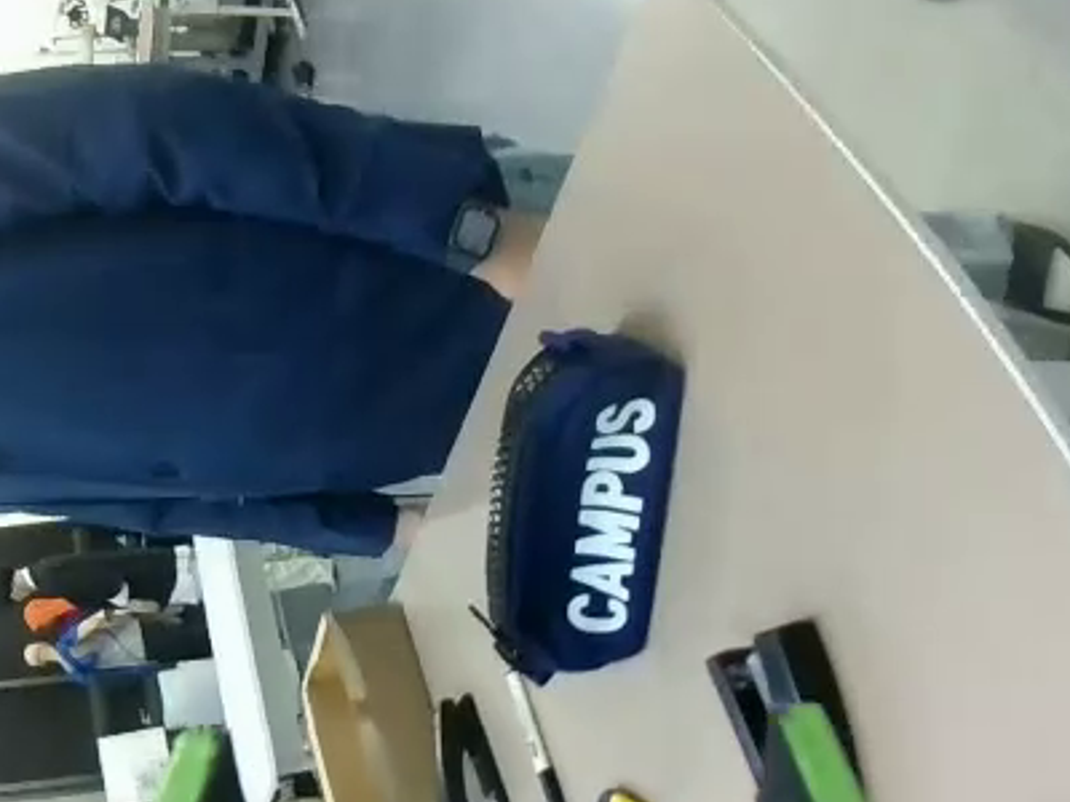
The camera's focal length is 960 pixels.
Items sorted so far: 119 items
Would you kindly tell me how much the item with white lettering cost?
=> I'm sorry, but the photo can't show what it cost.
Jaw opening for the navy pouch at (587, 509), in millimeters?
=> The navy pouch at (587, 509): about 105 mm.
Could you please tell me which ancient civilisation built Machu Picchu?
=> Machu Picchu was built by the Inca civilisation in the 15th century.
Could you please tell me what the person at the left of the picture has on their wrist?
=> A watch
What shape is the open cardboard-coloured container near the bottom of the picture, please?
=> Roughly rectangular, like a box
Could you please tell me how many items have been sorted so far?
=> So far, 119 items have been sorted.
